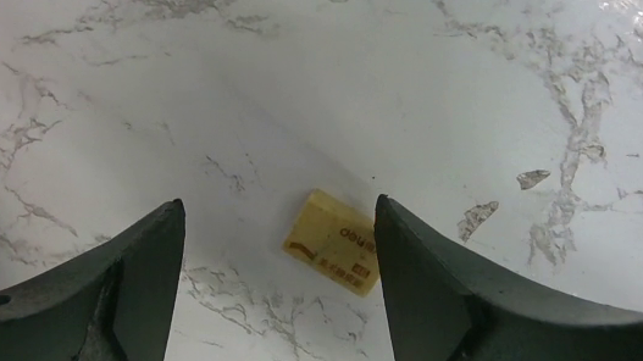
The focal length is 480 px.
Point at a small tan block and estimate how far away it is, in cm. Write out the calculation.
Position in the image: (332, 237)
Opposite edges: (322, 274), (358, 213)
Apparent span = √((358 - 322)² + (274 - 213)²) = 71 px
Physical span ≈ 2.3 cm
Distance = focal length × physical span / apparent span = 480 × 2.3 / 71 = 15.5 cm
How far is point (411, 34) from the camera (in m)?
0.15
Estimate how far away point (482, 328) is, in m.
0.07
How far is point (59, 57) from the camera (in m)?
0.18
